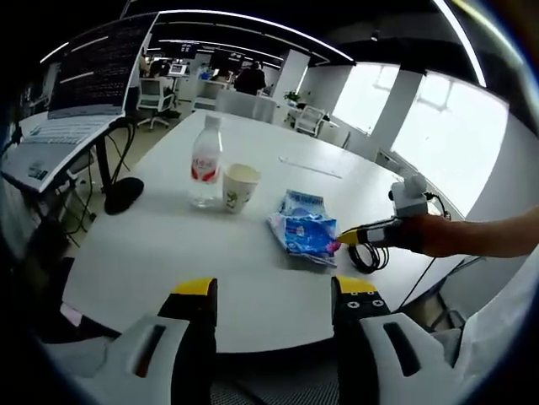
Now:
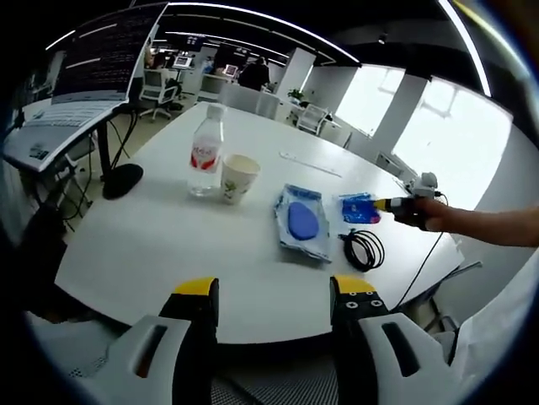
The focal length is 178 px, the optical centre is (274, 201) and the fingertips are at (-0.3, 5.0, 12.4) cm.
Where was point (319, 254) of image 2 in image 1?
[325, 259]
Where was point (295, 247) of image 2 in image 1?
[299, 254]
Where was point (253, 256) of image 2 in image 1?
[256, 264]
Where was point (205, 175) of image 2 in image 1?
[207, 186]
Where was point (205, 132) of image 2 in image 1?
[204, 143]
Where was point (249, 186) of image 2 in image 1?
[251, 195]
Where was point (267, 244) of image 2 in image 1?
[270, 251]
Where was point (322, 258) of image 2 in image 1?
[327, 263]
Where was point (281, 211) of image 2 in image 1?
[284, 217]
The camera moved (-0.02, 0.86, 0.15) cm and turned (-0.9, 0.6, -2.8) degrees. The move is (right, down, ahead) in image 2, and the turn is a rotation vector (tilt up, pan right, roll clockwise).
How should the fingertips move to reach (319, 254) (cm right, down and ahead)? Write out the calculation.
Match in image 1: (325, 259)
Lens distortion: small
Corrected for the turn = (325, 259) rotated by (0.9, -0.6, 2.8) degrees = (320, 258)
Shift in y = 258 - 254 = 4 px, too small to triangulate
Depth by eye ~ 31.2 cm
Right of the camera ~ 8.3 cm
Down from the camera ~ 9.8 cm
From the fingertips = (right, down, depth) - fingertips = (8.3, 9.8, 31.2) - (-0.3, 5.0, 12.4) = (8.6, 4.8, 18.8) cm
Between the fingers? no
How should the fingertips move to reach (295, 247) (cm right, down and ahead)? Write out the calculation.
Match in image 1: (299, 254)
Lens distortion: small
Corrected for the turn = (299, 254) rotated by (0.9, -0.6, 2.8) degrees = (294, 252)
Shift in y = 252 - 247 = 5 px, too small to triangulate
Depth by eye ~ 28.9 cm
Right of the camera ~ 3.4 cm
Down from the camera ~ 7.7 cm
From the fingertips = (right, down, depth) - fingertips = (3.4, 7.7, 28.9) - (-0.3, 5.0, 12.4) = (3.7, 2.7, 16.5) cm
Between the fingers? no
